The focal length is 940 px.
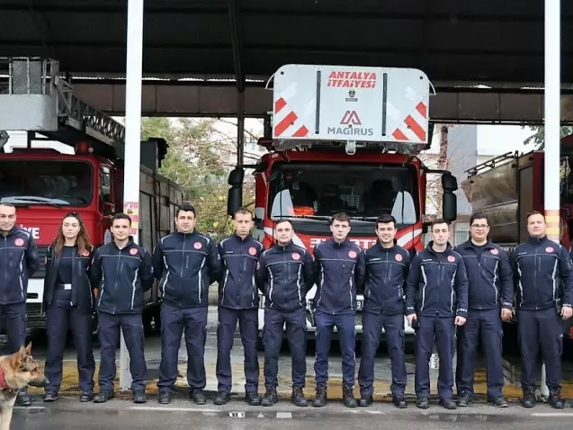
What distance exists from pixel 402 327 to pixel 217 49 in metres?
11.1

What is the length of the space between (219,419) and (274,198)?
3.86 m

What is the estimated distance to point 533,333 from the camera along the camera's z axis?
839 centimetres

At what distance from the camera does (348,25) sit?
17.0 metres

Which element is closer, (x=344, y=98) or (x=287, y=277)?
(x=287, y=277)

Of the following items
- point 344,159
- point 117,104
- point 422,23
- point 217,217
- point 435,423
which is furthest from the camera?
point 217,217

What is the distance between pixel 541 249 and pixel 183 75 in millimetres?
12609

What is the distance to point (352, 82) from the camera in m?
10.5

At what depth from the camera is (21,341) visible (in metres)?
8.42

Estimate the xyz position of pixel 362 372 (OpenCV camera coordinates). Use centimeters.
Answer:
(68, 142, 839)

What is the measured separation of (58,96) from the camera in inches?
449

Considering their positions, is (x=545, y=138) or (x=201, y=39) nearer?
(x=545, y=138)

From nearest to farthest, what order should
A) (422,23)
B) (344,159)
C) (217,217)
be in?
(344,159), (422,23), (217,217)

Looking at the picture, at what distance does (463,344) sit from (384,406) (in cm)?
91

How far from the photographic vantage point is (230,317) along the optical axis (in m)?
8.41

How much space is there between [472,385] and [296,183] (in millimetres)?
3616

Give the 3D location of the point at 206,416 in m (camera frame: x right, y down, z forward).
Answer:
(-0.67, 1.68, 7.88)

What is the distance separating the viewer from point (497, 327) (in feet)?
27.2

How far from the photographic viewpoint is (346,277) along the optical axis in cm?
833

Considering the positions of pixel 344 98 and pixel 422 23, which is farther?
pixel 422 23

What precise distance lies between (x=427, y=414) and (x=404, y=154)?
390 cm

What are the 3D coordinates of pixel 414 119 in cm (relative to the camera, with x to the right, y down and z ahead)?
(144, -108, 1051)

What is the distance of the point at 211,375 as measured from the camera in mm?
10249
